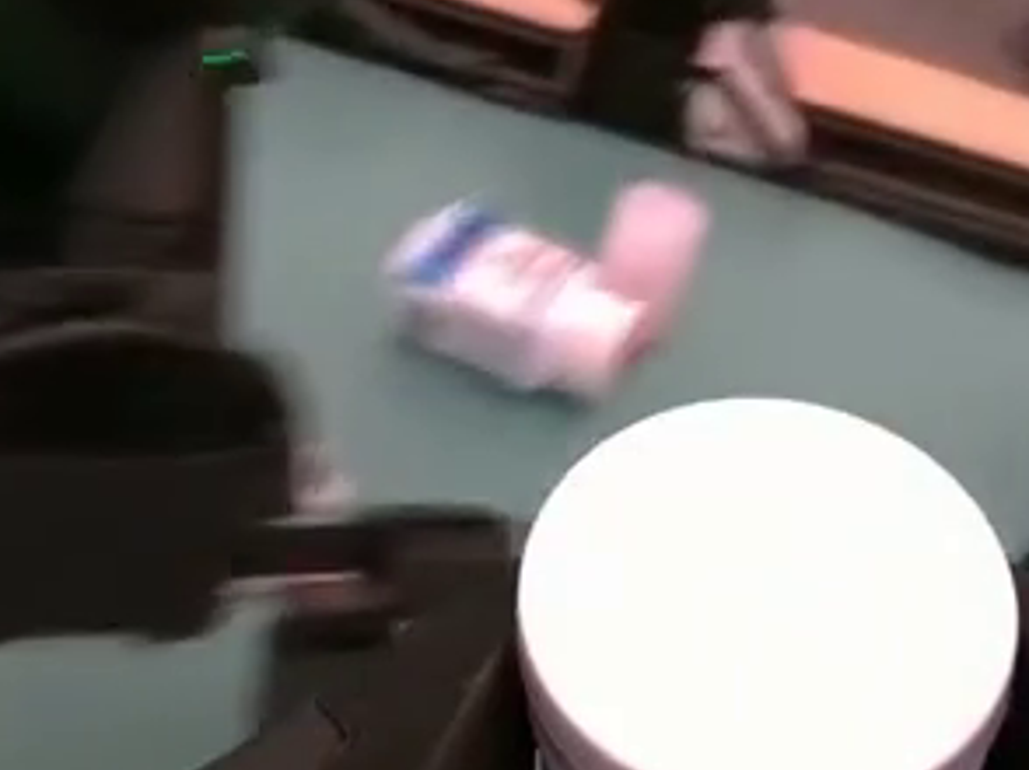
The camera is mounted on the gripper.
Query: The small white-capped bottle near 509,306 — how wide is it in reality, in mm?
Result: Looks like 52 millimetres.
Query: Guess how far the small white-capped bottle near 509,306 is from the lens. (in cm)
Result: The small white-capped bottle near 509,306 sits about 39.1 centimetres away.
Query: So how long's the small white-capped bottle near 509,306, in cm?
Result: Best guess, 9.1 centimetres.
